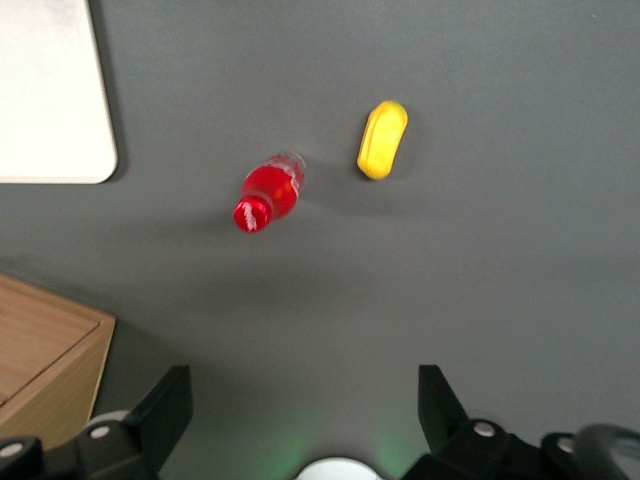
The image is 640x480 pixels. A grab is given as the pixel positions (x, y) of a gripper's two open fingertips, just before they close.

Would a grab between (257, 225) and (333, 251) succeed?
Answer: No

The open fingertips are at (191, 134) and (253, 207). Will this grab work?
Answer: No

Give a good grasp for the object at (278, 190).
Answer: [[243, 174], [282, 226]]

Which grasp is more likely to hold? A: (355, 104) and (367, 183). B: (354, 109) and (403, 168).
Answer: B

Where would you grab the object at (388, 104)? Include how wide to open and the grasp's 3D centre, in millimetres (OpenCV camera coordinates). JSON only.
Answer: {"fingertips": [[354, 130], [403, 146]], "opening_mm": 57, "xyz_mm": [60, -112, 426]}

